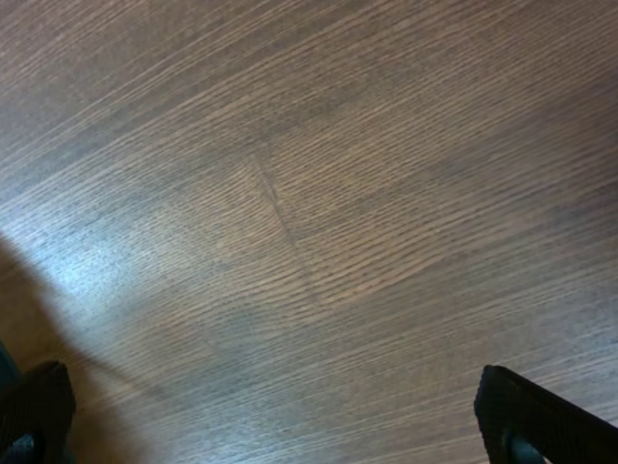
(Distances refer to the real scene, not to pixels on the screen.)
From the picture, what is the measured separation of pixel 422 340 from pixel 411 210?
0.075 meters

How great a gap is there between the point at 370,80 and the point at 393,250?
94 mm

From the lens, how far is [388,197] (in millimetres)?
235

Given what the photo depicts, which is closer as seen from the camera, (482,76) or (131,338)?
(482,76)

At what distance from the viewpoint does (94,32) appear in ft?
0.762

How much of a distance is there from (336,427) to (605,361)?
154 mm

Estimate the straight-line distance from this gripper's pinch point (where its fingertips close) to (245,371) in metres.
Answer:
0.173

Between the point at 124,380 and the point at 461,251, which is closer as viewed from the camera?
the point at 461,251

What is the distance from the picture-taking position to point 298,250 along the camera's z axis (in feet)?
0.797

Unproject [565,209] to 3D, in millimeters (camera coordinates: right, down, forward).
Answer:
(134, -12, 229)

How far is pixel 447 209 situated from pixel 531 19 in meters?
0.102

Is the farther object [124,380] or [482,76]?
[124,380]

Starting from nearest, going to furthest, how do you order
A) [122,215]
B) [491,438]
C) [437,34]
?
[491,438], [437,34], [122,215]

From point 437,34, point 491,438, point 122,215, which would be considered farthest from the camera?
point 122,215

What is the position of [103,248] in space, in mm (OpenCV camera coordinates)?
(-129, 10, 252)

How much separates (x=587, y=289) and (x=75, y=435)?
33.0 centimetres

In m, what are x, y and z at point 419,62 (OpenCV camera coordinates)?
(0.057, -0.089, 0.224)

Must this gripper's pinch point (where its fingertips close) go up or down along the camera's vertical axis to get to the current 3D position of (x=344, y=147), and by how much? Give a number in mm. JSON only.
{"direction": "up", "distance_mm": 81}

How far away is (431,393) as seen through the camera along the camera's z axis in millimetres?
250

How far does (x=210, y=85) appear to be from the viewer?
9.16 inches

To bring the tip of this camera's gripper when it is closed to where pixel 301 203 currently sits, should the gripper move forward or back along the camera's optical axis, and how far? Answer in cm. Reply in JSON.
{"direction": "forward", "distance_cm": 14.4}

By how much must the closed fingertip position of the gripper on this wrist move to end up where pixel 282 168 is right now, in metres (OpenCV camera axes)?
(-0.007, -0.071, 0.142)

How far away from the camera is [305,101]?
0.756 feet

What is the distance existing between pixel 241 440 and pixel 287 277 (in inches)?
4.41

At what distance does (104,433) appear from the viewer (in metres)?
0.272

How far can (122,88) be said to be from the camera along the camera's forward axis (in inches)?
9.29

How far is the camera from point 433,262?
0.239m
